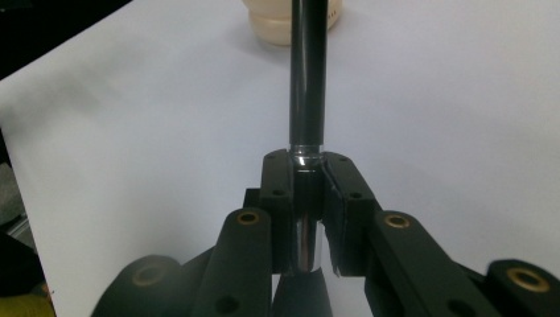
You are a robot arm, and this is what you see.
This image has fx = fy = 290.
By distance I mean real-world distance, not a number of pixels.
range the spot at pixel column 370, row 242 to the spot at pixel column 181, row 134:
23.8cm
camera depth of the spot at pixel column 370, row 242:
6.9cm
the spot at pixel column 503, row 188 range from camera:
17.6cm
the spot at pixel column 542, row 127 or the spot at pixel column 181, row 134 farther away:
the spot at pixel column 181, row 134
